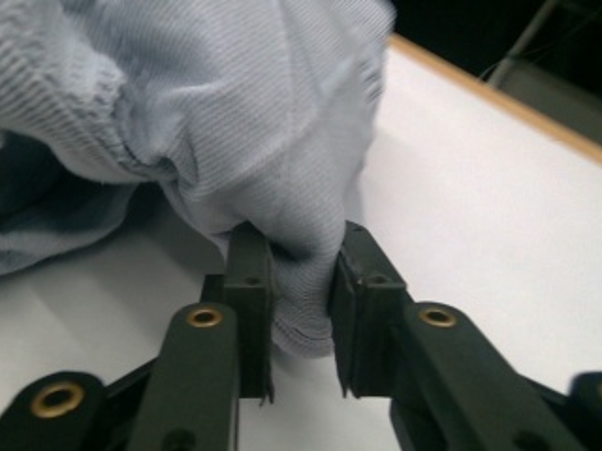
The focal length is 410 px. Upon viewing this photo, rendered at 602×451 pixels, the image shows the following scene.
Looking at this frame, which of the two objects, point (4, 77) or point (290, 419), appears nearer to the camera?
point (4, 77)

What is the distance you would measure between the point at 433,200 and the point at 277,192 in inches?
6.79

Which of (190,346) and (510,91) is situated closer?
(190,346)

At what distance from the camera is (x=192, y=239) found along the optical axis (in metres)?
0.166

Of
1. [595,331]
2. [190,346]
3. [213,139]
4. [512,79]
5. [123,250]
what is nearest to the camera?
[190,346]

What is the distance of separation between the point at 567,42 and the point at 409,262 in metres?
1.624

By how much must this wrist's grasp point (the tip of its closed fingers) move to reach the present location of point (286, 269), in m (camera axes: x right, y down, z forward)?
(-0.001, 0.004, -0.018)

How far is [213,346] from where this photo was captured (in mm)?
60

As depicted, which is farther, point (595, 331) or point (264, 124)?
point (595, 331)

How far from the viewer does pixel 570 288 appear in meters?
0.224

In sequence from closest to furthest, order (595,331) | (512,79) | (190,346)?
(190,346) < (595,331) < (512,79)

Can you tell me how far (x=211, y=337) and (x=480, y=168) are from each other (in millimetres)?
263

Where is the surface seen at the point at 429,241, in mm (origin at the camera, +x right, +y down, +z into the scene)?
(64, 8, 214)

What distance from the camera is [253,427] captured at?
0.410 ft

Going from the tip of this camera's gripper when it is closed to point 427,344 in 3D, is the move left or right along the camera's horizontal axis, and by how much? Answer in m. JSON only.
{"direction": "right", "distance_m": 0.022}

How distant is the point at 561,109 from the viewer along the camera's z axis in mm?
1510

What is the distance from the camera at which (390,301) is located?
0.255 ft

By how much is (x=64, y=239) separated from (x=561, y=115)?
5.727ft

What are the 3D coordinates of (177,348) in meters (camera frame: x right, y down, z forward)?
(-0.018, 0.018, 0.059)

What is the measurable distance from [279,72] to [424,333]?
0.059 m

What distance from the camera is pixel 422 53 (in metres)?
0.460

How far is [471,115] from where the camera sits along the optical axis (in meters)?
0.337

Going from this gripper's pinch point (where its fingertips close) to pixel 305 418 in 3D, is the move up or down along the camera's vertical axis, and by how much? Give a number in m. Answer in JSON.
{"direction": "down", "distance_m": 0.056}

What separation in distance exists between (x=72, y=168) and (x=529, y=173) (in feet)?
0.978

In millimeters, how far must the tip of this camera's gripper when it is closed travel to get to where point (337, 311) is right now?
28

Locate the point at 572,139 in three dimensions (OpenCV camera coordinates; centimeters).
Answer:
(25.7, -8.2, 41.5)

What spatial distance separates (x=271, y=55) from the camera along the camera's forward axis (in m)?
0.087
